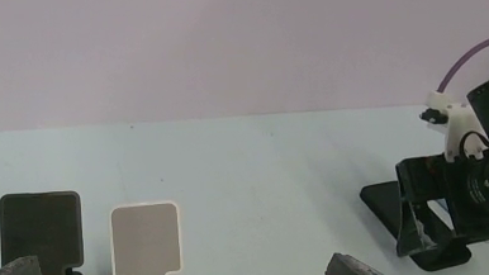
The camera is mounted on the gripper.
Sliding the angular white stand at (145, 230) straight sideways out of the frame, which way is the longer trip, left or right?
right
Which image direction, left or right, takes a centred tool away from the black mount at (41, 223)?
right
